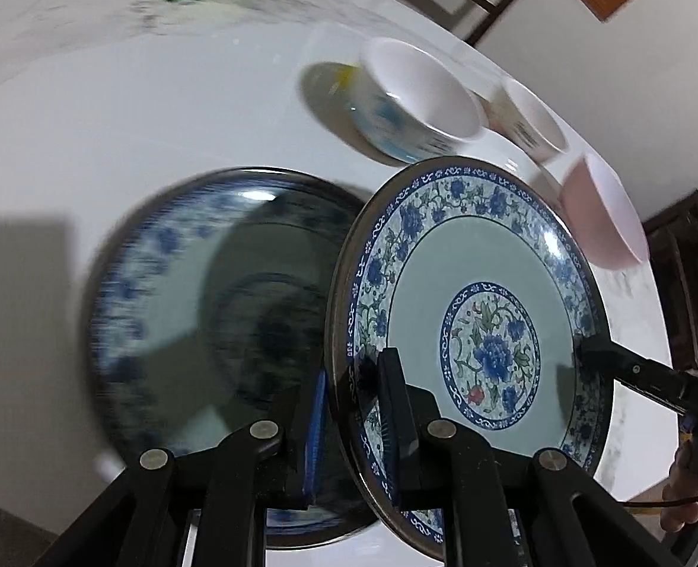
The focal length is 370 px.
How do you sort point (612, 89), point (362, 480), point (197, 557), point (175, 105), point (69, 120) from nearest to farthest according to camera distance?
point (197, 557) → point (362, 480) → point (69, 120) → point (175, 105) → point (612, 89)

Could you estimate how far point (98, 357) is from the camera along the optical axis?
125 millimetres

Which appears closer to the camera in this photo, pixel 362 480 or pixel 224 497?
pixel 224 497

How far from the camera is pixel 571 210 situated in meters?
0.337

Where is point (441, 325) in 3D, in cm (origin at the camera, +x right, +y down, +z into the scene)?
(4.0, 1.8, 15.5)

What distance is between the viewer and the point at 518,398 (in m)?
0.166

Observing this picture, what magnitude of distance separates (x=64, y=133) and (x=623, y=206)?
1.940ft

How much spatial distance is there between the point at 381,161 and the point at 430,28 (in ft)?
1.228

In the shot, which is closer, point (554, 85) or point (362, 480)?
point (362, 480)

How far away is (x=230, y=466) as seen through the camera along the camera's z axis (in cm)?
6.5

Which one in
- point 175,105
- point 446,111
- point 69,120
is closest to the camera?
point 69,120

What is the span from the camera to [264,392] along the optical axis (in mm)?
170

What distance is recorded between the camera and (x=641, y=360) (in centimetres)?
15.7

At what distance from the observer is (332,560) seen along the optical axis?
0.153 m

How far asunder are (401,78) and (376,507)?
0.313 meters

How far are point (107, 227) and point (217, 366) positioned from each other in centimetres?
9.6

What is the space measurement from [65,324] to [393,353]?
0.153 metres

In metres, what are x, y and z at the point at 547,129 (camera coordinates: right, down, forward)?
(0.257, -0.197, 0.391)

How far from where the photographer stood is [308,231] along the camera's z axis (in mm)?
210

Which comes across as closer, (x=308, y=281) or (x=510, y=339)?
(x=510, y=339)

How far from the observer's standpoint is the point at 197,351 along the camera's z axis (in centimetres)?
16.1

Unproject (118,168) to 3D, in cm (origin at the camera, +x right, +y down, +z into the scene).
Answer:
(-13.6, -6.6, 17.6)

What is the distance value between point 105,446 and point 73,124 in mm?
191
